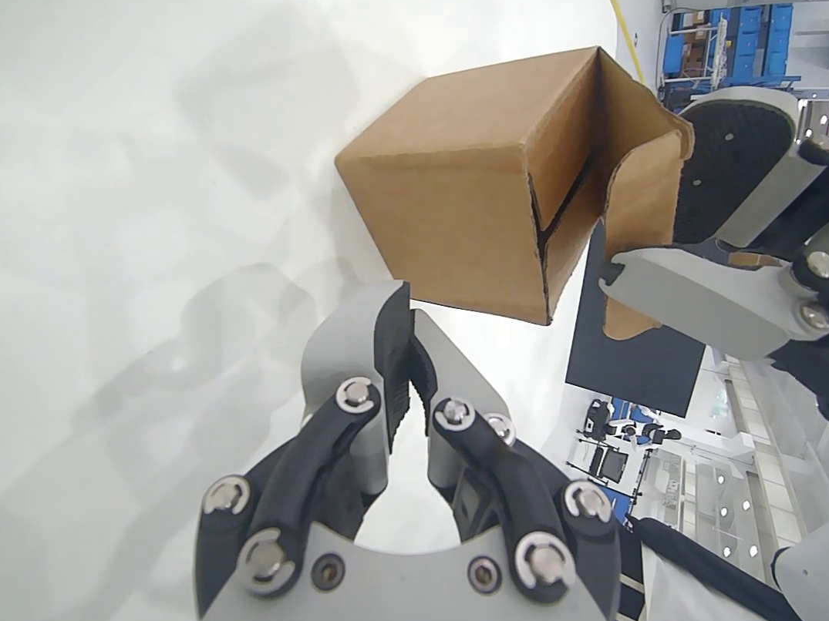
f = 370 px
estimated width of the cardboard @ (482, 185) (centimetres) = 12
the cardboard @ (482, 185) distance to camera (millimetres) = 121
